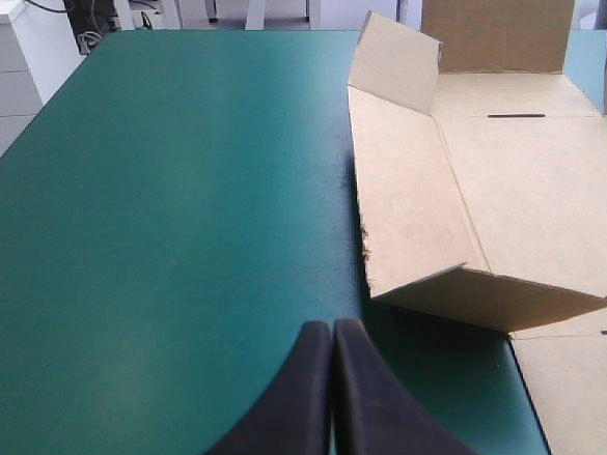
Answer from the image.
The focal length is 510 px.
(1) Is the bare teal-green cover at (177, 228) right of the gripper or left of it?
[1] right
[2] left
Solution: [2] left
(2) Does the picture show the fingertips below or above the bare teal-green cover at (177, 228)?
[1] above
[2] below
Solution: [2] below
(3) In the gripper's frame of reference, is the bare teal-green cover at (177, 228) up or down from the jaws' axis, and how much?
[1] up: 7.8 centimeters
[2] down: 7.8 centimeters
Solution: [2] down: 7.8 centimeters
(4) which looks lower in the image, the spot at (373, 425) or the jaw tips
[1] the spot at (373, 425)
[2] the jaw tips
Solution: [1] the spot at (373, 425)
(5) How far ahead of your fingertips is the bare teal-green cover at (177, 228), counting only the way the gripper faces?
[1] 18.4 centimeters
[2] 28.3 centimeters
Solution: [2] 28.3 centimeters
